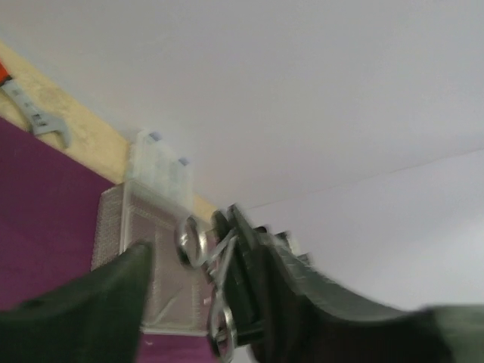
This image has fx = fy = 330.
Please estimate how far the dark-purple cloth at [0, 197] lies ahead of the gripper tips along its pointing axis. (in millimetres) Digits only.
183
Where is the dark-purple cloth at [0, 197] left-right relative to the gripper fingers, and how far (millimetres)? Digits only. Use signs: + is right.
-281
